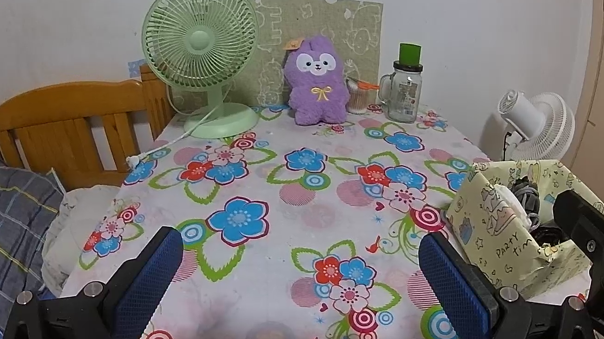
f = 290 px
(1) How far away does the green desk fan sit from the point where this was shot?
(a) 727 millimeters (b) 262 millimeters (c) 436 millimeters (d) 157 millimeters
Solution: (c) 436 millimeters
(2) Any idea how wide the purple plush toy is?
(a) 74 millimeters (b) 123 millimeters
Solution: (b) 123 millimeters
